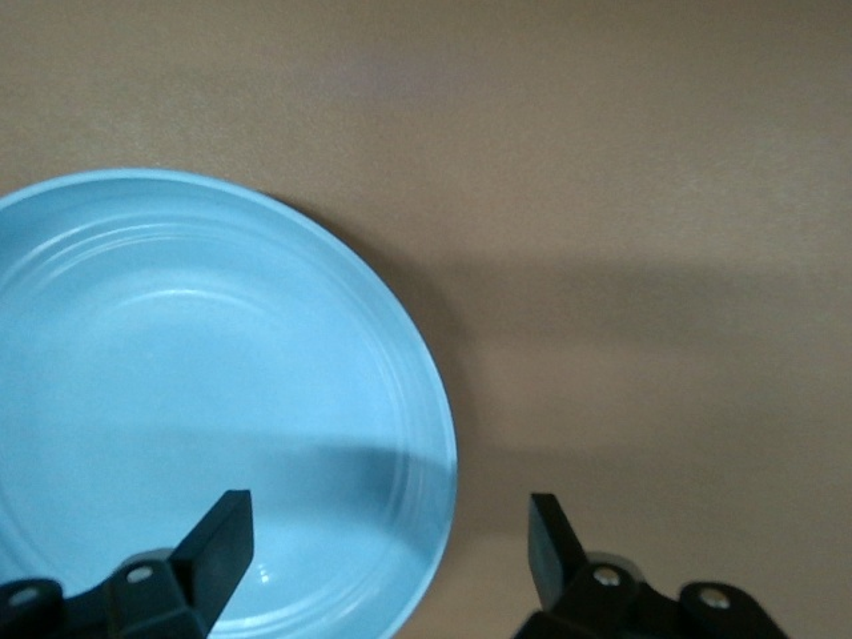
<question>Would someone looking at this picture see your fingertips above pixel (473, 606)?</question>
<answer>Yes</answer>
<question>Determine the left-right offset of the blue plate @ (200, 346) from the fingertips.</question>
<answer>Left by 7.2 cm</answer>
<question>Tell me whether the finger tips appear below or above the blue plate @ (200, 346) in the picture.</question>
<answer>Below</answer>
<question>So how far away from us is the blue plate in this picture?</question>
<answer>18.5 cm</answer>
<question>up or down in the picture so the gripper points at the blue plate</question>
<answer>Up</answer>
